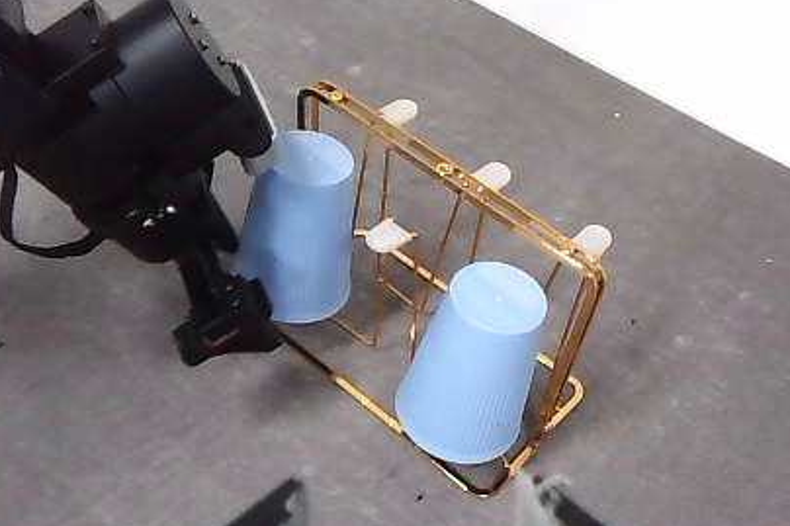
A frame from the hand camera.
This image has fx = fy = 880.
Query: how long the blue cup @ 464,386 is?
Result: 12.5cm
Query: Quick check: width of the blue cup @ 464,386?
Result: 6.7cm
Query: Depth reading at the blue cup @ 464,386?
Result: 49.3cm
